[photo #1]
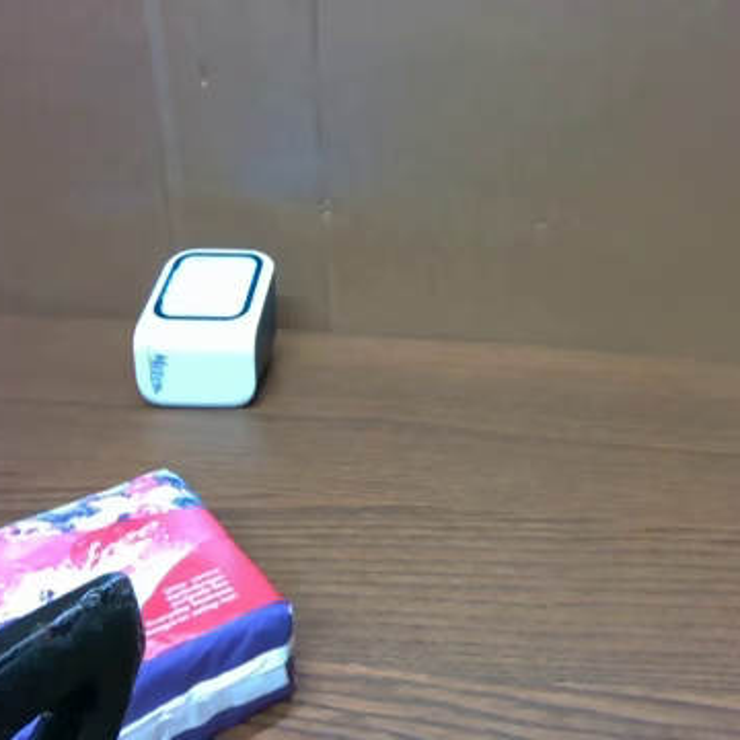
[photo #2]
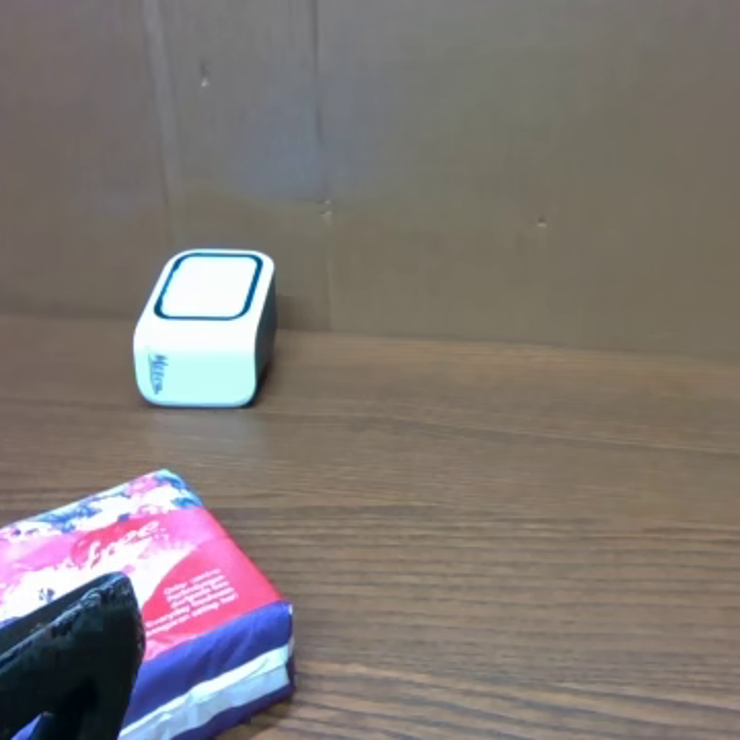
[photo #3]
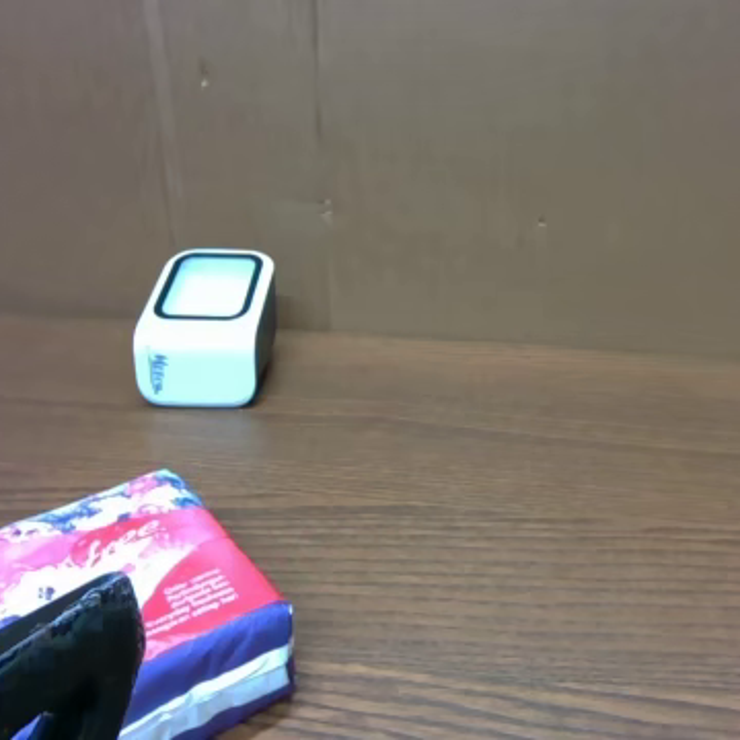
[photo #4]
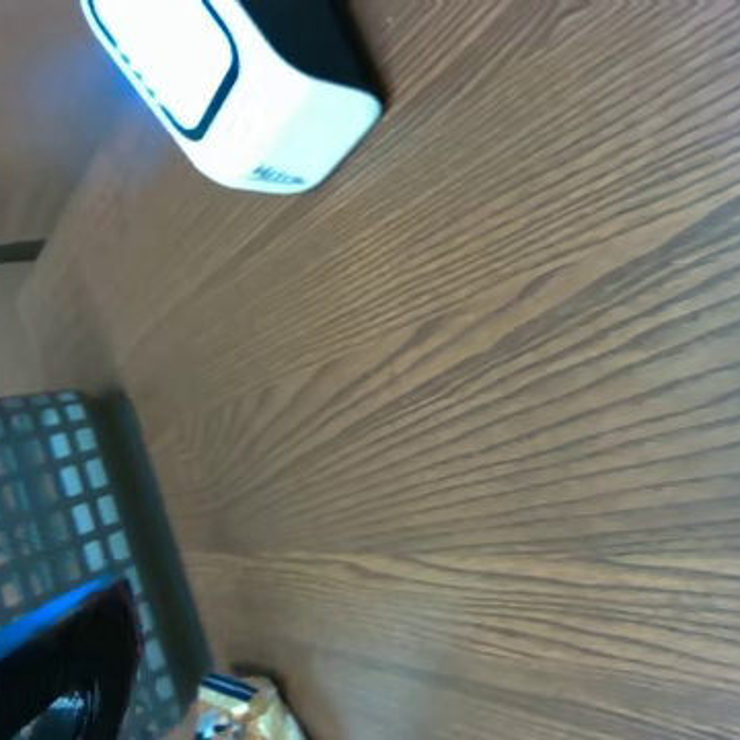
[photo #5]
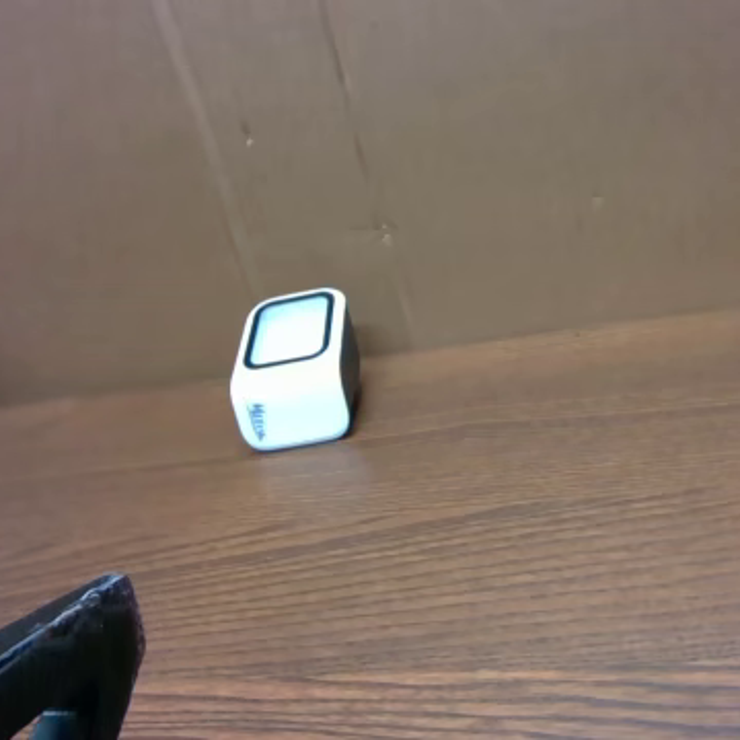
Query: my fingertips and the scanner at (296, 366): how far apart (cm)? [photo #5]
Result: 44.3 centimetres
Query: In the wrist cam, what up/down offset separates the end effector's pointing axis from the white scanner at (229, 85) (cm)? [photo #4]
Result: Up by 6.3 centimetres
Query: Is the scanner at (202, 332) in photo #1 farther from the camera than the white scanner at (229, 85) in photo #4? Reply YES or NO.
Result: YES
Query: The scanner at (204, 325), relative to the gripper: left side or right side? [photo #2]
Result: Left
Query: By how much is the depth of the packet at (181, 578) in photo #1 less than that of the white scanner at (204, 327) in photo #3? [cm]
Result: 22.4 centimetres
